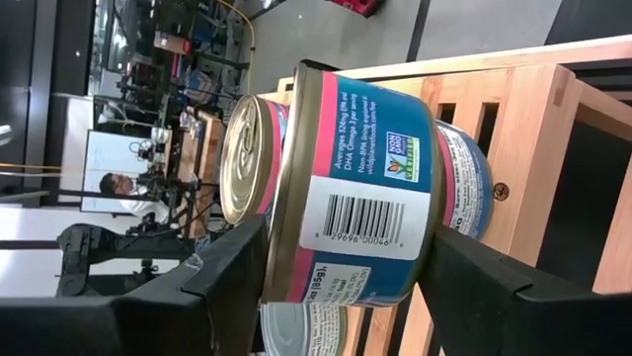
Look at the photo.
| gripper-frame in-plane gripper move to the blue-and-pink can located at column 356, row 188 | 0.1 cm to the right and 2.4 cm up |
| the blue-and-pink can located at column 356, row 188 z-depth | 8.4 cm |
